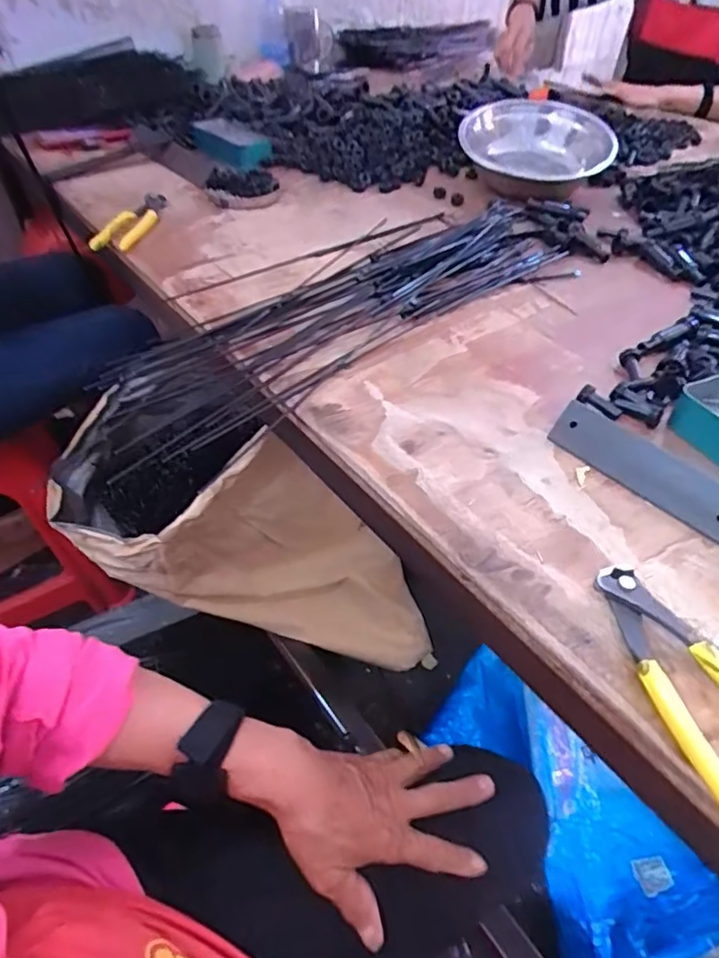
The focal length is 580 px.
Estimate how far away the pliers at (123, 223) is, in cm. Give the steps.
Edge pixels: (95, 252), (159, 194)
True span parallel to the image plane ≈ 11.1 cm
Span in the image = √((159 − 95)² + (252 − 194)²) = 86 px
Distance from the camera = focal length × true span / span in the image = 580 × 11.1 / 86 = 74.9 cm
